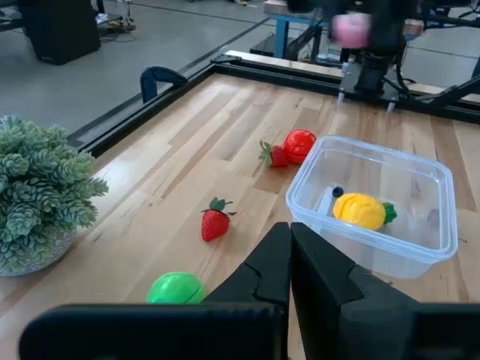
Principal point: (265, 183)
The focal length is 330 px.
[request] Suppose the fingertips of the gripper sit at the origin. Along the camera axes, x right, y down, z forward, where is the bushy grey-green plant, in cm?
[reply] [-20.7, -1.8, 14.7]
